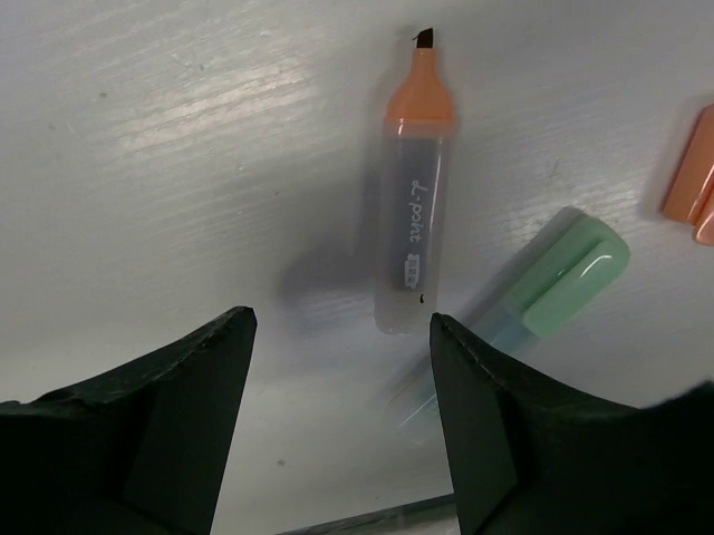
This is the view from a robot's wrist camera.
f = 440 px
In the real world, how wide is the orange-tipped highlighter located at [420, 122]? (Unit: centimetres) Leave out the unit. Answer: 2.2
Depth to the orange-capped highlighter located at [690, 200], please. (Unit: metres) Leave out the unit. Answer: 0.148
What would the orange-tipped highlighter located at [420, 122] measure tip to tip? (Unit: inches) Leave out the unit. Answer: 4.2
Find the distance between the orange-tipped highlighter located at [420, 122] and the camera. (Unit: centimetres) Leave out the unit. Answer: 13.8
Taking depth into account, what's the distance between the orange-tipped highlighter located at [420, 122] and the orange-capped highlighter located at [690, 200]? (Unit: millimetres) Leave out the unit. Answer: 97
